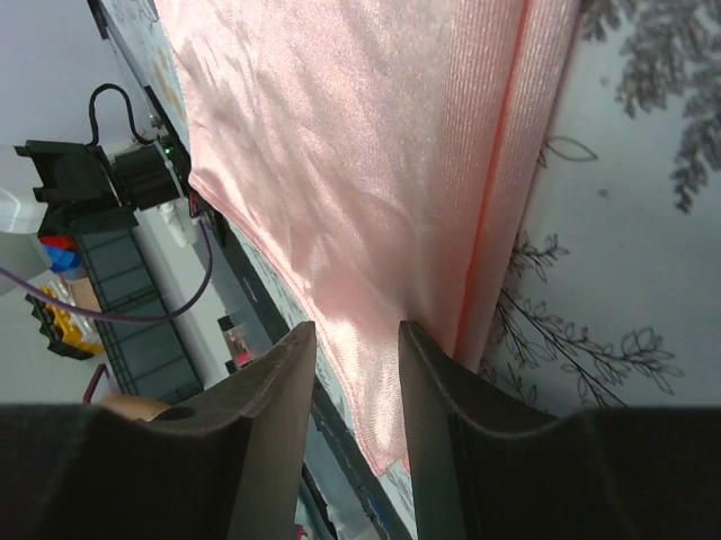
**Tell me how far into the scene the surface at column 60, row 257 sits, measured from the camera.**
247.4 cm

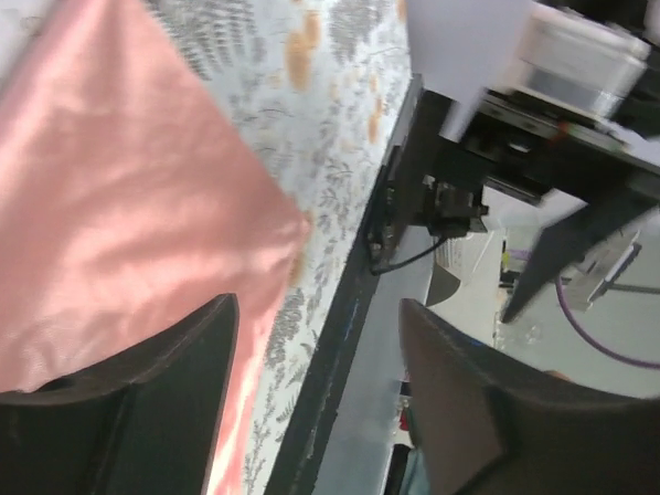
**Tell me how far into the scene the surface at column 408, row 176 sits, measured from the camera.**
26.7 cm

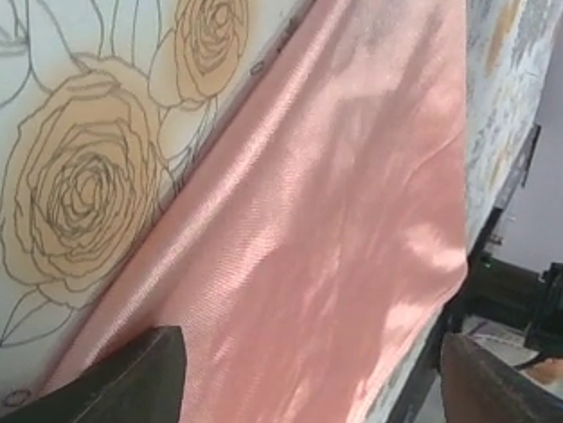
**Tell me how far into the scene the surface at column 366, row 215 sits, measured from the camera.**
26.5 cm

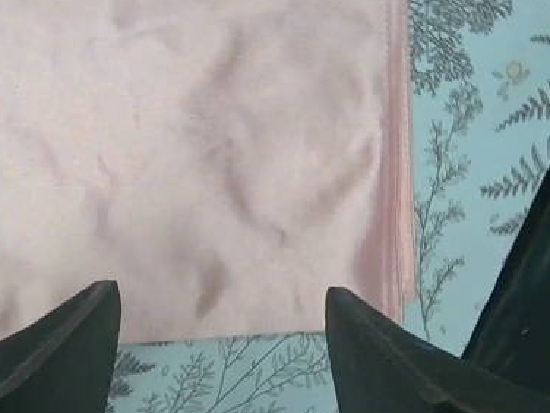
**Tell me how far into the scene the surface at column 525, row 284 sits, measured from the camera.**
28.9 cm

